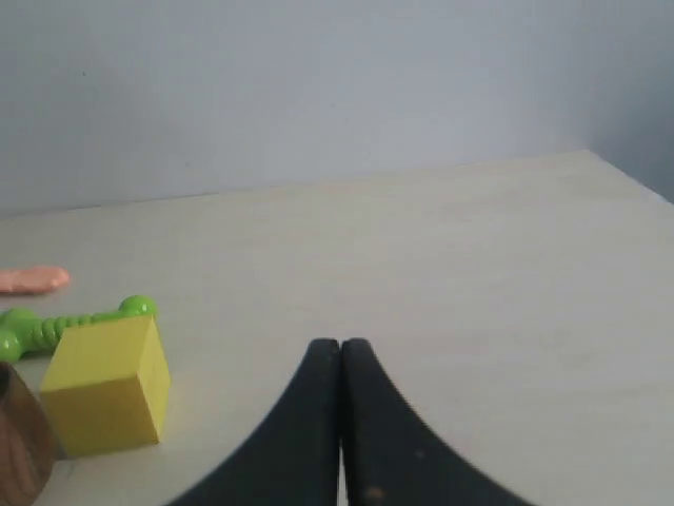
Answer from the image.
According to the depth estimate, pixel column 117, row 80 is 62.4 centimeters from the camera.
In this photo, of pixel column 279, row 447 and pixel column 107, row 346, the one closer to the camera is pixel column 279, row 447.
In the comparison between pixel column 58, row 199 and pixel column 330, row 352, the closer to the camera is pixel column 330, row 352.
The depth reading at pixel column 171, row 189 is 69.9 centimeters.
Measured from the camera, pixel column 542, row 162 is 71.1 centimeters away.
